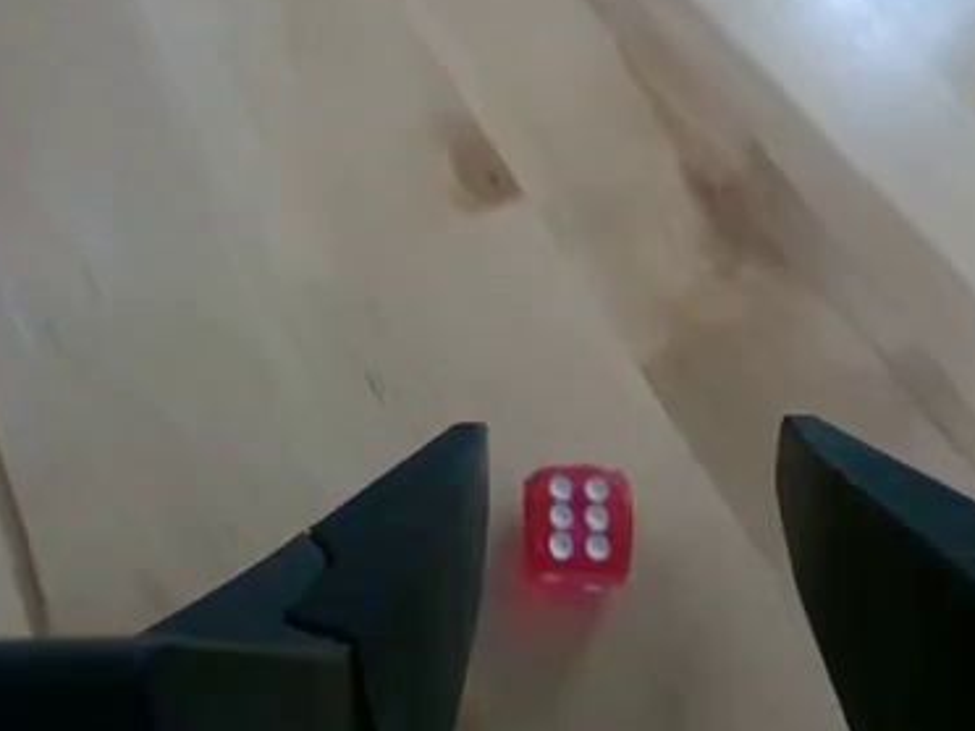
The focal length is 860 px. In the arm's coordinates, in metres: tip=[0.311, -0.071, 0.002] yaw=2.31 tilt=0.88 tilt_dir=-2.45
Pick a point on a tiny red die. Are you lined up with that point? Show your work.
Tiny red die: at (575, 530)
Spot straight below the gripper: (637, 503)
Gap right in the picture ≈ -0.010 m
Gap up in the picture ≈ -0.008 m
Picture right, in the arm's axes = (cos(yaw), sin(yaw)) = (cos(2.31), sin(2.31)) = (-0.674, 0.739)
Picture up, in the arm's axes = (-sin(yaw), cos(yaw)) = (-0.739, -0.674)
Move = gap right · picture right + gap up · picture up = -0.010 · (-0.674, 0.739) + (-0.008) · (-0.739, -0.674) = (0.013, -0.002) m
Target = tip + move = (0.311, -0.071) + (0.013, -0.002) = (0.324, -0.073) m
Length of the move = √(0.013² + (-0.002)²) = 0.013 m
Lined up (within 0.02 m)? 0.013 < 0.02, so yes
